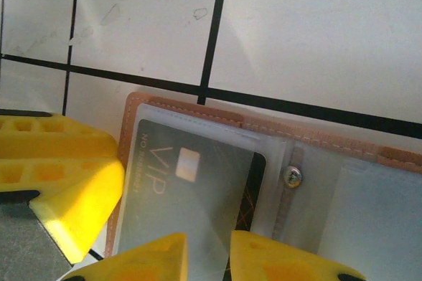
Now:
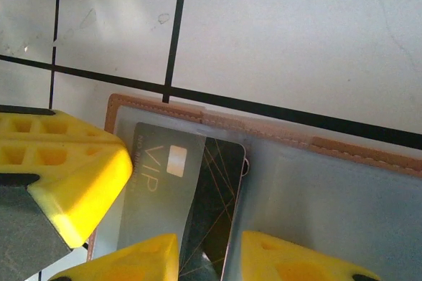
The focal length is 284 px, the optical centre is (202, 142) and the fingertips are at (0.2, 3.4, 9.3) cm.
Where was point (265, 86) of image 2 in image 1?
[325, 87]
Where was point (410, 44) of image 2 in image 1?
out of view
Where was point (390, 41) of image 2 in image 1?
out of view
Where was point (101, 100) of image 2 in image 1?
[122, 100]
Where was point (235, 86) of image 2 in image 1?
[287, 87]
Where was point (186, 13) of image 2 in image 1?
[227, 7]
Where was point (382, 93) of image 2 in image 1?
out of view
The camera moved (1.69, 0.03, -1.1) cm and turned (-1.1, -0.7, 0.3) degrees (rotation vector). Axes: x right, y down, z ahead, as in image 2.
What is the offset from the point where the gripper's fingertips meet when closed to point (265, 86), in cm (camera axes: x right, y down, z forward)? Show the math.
In image 1: (325, 87)
Lens distortion: small
Without the rotation = (325, 87) rotated by (1.1, 0.7, -0.3) degrees = (329, 80)
Shift in x = 329 - 265 = 64 px
Pixels from centre = 329 - 202 = 127 px
Depth = (focal length * move right - pixels from centre * move ahead) / shift = (284 * 1.69 - 127 * (-1.1)) / 64 = (479.96 - (-139.7)) / 64 = 619.66 / 64 = 9.7 cm
Right of the camera = (x - centre x) * depth / focal length = (265 - 202) * 9.7 / 284 = 2.2 cm
Down from the camera = (y - centre y) * depth / focal length = (86 - 142) * 9.7 / 284 = -1.9 cm
Offset = (right, down, depth) - fingertips = (2.2, -1.9, 9.7) - (0.2, 3.4, 9.3) = (2.0, -5.3, 0.4) cm
Would closing now pinch that exact spot? no
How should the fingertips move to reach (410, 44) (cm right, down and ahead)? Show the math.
In image 1: out of view, so can't triangulate
Depth by eye ~ 7.3 cm
Right of the camera = (x - centre x) * depth / focal length = (410 - 202) * 7.3 / 284 = 5.3 cm
Down from the camera = (y - centre y) * depth / focal length = (44 - 142) * 7.3 / 284 = -2.5 cm
Offset = (right, down, depth) - fingertips = (5.3, -2.5, 7.3) - (0.2, 3.4, 9.3) = (5.1, -5.9, -2.0) cm
Would closing now pinch that exact spot? no
